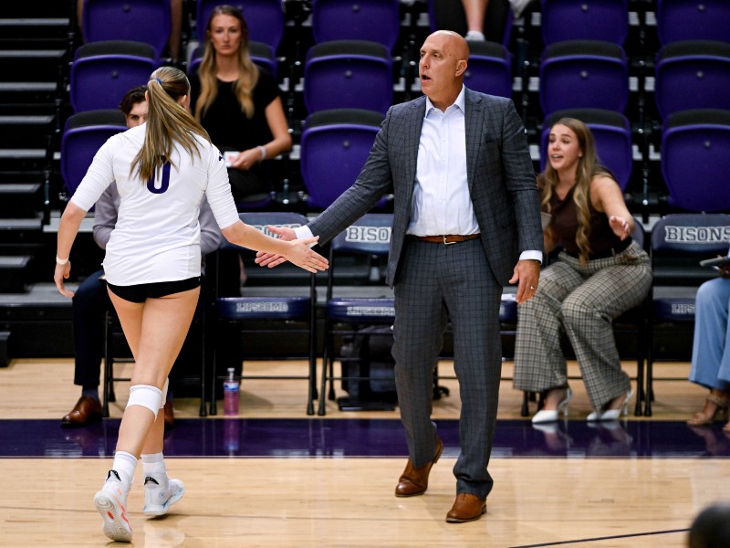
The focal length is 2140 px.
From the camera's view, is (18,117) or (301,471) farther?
(18,117)

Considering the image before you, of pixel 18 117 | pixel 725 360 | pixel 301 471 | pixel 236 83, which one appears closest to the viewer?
pixel 301 471

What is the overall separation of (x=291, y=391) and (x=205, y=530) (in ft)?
16.6

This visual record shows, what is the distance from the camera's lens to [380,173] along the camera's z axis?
26.0 ft

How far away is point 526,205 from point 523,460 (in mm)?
2088

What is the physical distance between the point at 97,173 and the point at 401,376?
5.05ft

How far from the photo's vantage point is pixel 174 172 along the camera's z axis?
700 cm

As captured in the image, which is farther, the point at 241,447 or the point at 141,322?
the point at 241,447

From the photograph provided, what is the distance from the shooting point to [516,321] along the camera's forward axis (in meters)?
11.5

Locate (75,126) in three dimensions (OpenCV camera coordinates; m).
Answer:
(-1.83, -0.93, 13.52)

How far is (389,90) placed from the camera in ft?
48.6

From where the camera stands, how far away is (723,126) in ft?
45.1

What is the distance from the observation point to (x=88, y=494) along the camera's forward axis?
26.7 ft

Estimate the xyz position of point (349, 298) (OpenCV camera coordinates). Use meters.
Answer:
(-0.09, 0.13, 11.56)

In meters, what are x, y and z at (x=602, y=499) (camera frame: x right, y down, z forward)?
(0.90, 0.85, 8.07)

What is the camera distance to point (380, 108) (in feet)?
49.0

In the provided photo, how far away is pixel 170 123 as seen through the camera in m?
6.97

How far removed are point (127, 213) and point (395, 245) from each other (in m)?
1.09

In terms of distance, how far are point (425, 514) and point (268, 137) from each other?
6.14 meters

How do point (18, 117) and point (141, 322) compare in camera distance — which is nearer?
point (141, 322)

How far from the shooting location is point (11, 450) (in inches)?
374

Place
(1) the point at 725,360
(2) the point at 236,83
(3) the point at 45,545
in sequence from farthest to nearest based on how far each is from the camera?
(2) the point at 236,83
(1) the point at 725,360
(3) the point at 45,545

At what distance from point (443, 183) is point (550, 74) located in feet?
25.2
